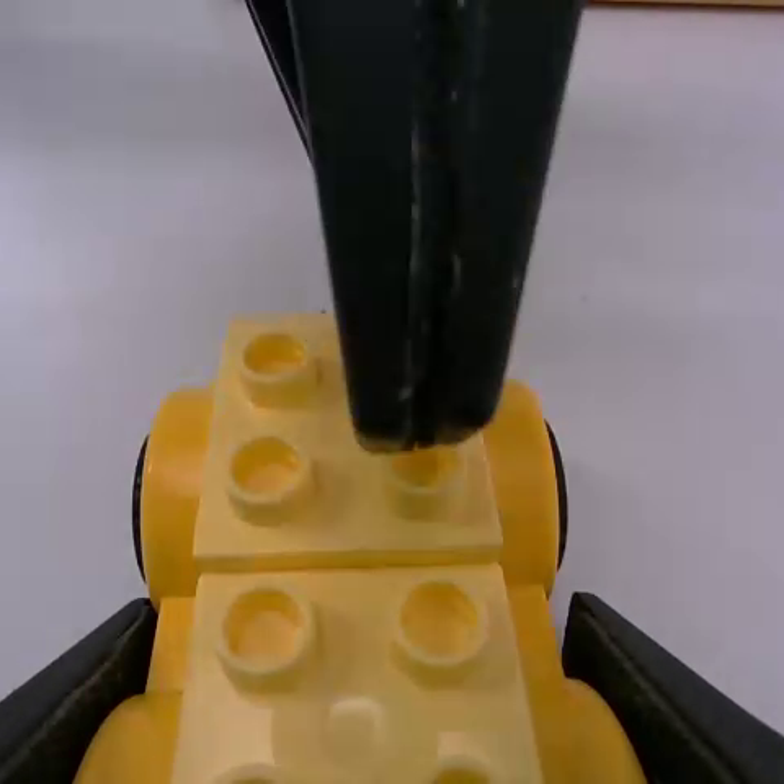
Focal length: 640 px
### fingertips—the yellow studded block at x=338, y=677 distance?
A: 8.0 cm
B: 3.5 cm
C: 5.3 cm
B

